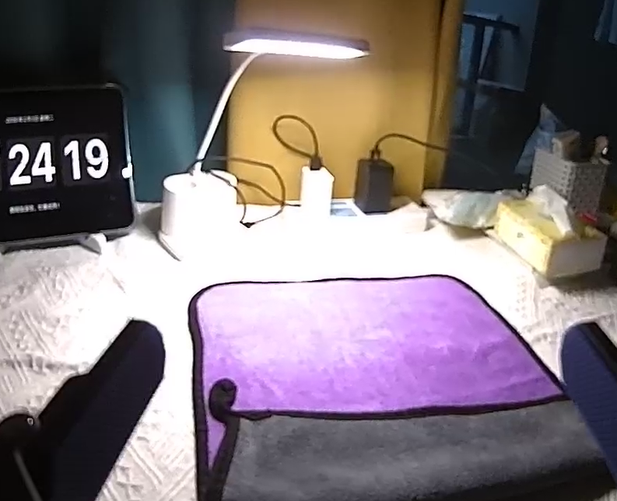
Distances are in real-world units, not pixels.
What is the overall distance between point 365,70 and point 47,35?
0.419 m

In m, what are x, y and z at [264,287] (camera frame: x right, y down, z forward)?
(-0.046, 0.039, 0.496)

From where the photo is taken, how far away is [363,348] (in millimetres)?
416

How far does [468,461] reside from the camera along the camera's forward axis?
284mm

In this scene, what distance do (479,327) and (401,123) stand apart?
1.031 ft

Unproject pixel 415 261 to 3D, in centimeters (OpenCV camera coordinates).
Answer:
(13.3, 1.4, 58.3)

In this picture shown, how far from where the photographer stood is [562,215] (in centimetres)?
50.6

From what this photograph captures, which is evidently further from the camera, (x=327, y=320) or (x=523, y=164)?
(x=523, y=164)

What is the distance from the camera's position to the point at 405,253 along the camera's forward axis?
1.972 feet

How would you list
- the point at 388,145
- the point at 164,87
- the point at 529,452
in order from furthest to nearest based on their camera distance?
1. the point at 388,145
2. the point at 164,87
3. the point at 529,452

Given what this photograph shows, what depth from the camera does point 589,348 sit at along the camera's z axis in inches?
3.69

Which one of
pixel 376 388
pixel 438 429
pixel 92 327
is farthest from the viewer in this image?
pixel 92 327

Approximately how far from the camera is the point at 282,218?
0.642 metres

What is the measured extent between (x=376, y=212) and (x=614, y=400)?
56.7 cm

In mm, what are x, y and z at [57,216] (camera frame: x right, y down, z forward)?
(-296, -31, 504)

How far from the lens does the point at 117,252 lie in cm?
52.3

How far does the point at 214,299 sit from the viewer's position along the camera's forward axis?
464 millimetres

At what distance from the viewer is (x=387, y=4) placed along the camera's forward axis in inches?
20.88

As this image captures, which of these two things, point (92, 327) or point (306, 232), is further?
point (306, 232)

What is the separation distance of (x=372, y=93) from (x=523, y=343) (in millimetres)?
370

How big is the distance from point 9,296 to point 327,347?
0.318 meters

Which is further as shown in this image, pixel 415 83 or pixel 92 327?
pixel 415 83

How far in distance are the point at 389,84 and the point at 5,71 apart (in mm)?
511
